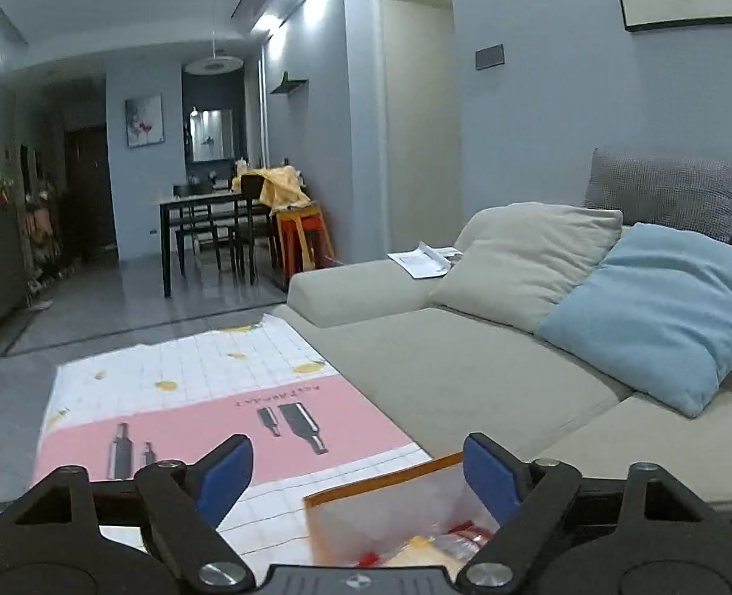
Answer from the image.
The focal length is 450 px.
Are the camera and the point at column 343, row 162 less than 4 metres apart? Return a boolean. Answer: True
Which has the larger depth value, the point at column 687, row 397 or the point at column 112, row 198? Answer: The point at column 112, row 198.
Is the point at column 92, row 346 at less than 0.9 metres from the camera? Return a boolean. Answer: False
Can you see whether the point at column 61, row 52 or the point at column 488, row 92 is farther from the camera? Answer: The point at column 61, row 52.
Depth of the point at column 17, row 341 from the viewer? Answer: 2.37 metres.
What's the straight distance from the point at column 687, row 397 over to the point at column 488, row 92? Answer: 1.47 metres.
